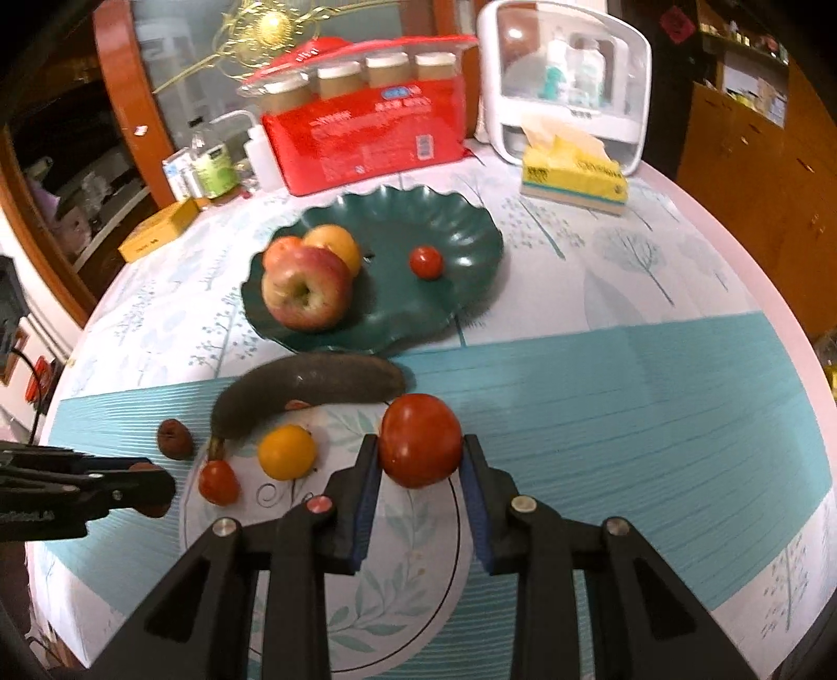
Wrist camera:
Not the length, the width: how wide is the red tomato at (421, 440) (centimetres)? I'd say 3.1cm.
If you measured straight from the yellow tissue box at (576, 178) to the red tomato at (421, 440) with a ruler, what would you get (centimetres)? Roughly 35.8cm in a straight line.
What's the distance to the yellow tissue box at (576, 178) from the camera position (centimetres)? 29.9cm or so.
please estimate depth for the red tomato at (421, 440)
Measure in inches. Estimated at 4.2in.
